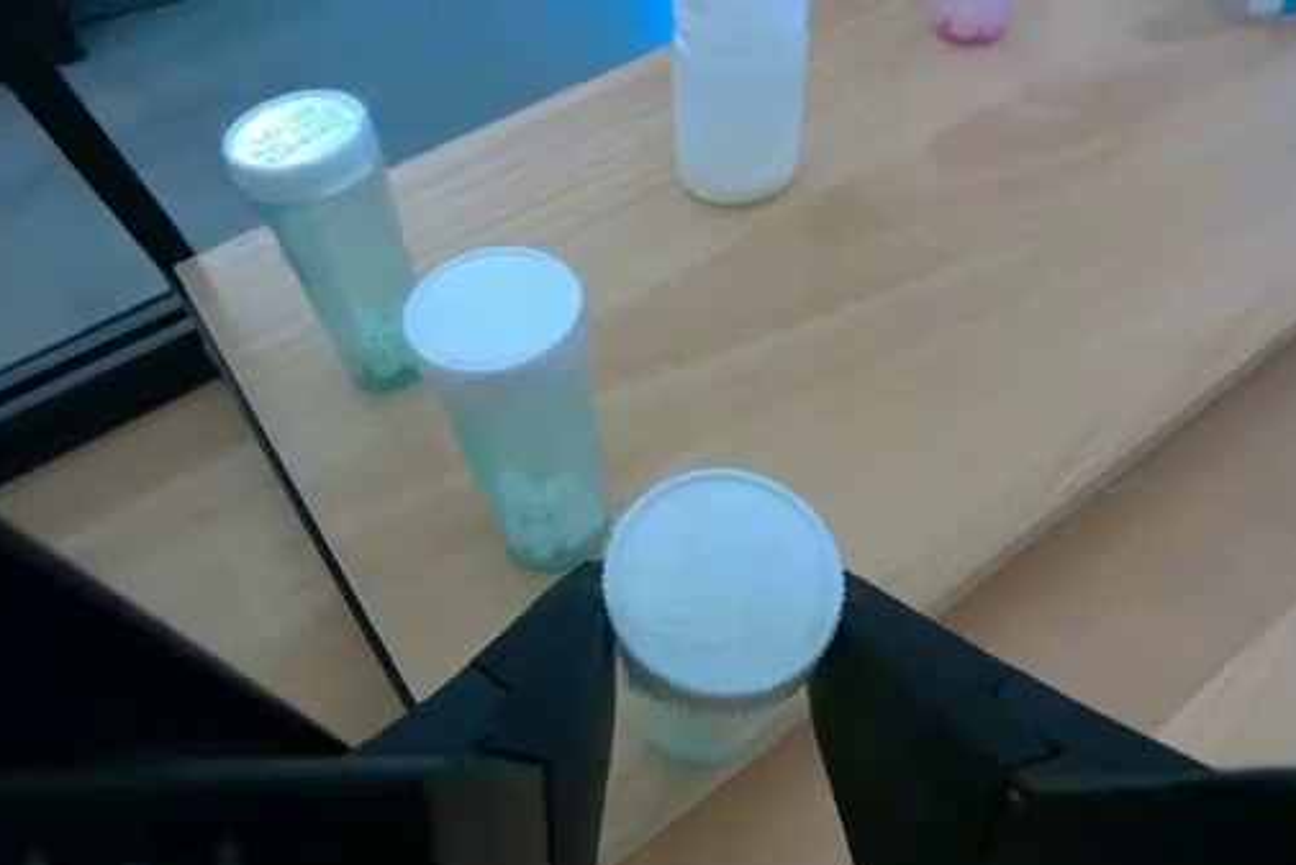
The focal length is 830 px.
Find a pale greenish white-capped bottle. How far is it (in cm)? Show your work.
Position in the image: (722, 604)
Edge pixels: (614, 637), (842, 587)
Span in pixels = √((842 - 614)² + (637 - 587)²) = 233 px
True span ≈ 2.5 cm
Depth = focal length × true span / span in pixels = 830 × 2.5 / 233 = 8.9 cm
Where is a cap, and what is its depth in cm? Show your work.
Position in the image: (635, 640)
Edge pixels: (604, 587), (843, 587)
Span in pixels = 843 - 604 = 239 px
True span ≈ 2.6 cm
Depth = focal length × true span / span in pixels = 830 × 2.6 / 239 = 9.0 cm
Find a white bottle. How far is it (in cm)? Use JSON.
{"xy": [737, 103], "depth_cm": 20.6}
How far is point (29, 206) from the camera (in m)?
1.82
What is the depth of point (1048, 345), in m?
0.19
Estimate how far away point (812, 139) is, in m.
0.24
